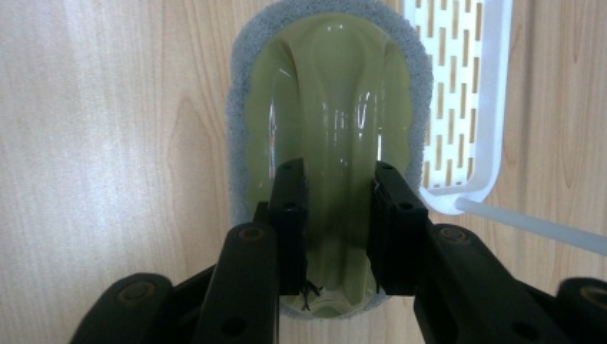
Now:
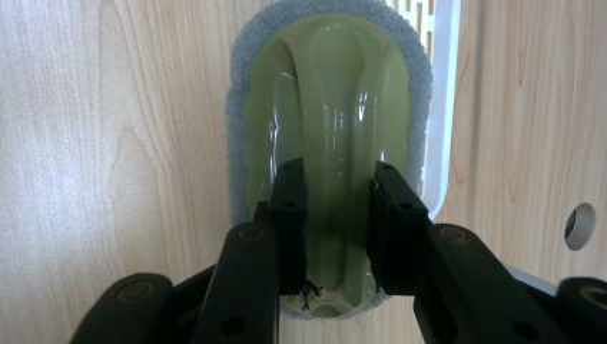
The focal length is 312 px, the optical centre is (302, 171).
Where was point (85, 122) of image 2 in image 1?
[147, 93]
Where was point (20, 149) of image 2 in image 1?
[91, 118]
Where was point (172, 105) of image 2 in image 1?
[227, 77]
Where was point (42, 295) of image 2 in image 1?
[106, 261]
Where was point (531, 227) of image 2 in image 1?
[590, 214]
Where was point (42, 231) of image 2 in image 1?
[107, 198]
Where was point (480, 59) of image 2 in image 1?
[531, 33]
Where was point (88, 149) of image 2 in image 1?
[149, 120]
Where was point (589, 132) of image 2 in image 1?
out of view
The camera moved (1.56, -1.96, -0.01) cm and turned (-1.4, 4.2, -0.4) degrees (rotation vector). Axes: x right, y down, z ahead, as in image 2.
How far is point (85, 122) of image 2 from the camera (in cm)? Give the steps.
In image 1: (147, 93)
Lens distortion: small
With the camera's turn undone = (147, 93) rotated by (1.4, -4.2, 0.4) degrees = (117, 80)
Shift in y = 80 - 122 = -42 px
Pixels from centre = 80 - 171 = -91 px
Depth = (focal length * move down - pixels from centre * move ahead) / shift = (312 * (-1.96) - (-91) * (-0.01)) / (-42) = (-611.52 - 0.91) / (-42) = -612.43 / (-42) = 14.6 cm
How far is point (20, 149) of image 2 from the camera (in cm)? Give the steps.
In image 1: (91, 118)
Lens distortion: small
With the camera's turn undone = (91, 118) rotated by (1.4, -4.2, 0.4) degrees = (55, 105)
Shift in y = 105 - 149 = -44 px
Pixels from centre = 105 - 171 = -66 px
Depth = (focal length * move down - pixels from centre * move ahead) / shift = (312 * (-1.96) - (-66) * (-0.01)) / (-44) = (-611.52 - 0.66) / (-44) = -612.18 / (-44) = 13.9 cm
